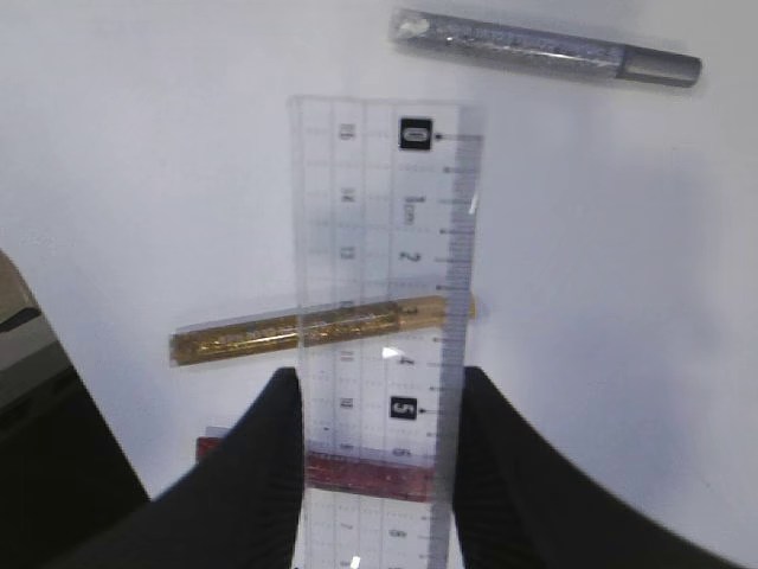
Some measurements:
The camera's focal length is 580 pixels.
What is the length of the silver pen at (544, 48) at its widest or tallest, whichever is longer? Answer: 13.0 cm
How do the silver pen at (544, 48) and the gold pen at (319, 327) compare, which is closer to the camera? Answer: the gold pen
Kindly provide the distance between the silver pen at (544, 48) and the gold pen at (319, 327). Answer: 18.8 cm
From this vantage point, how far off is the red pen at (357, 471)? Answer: 11.8 cm
